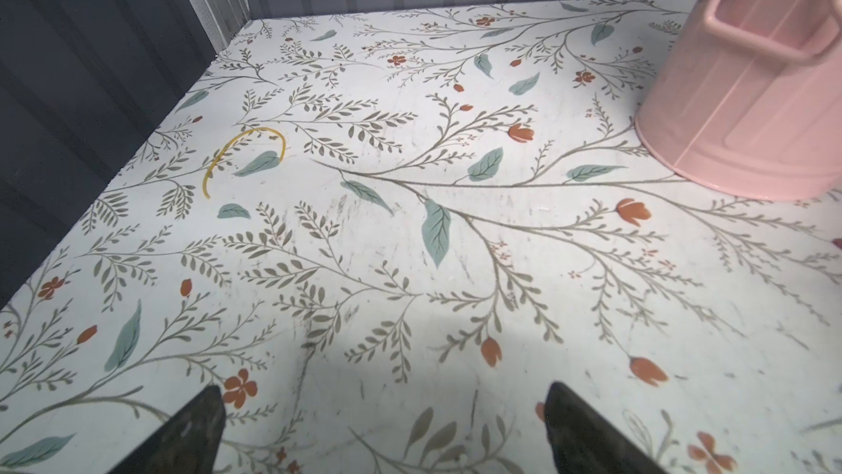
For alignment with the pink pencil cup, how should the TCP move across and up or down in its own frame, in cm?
Right by 15.7 centimeters and up by 6.0 centimeters
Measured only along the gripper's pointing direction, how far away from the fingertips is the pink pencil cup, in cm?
8.1 centimeters
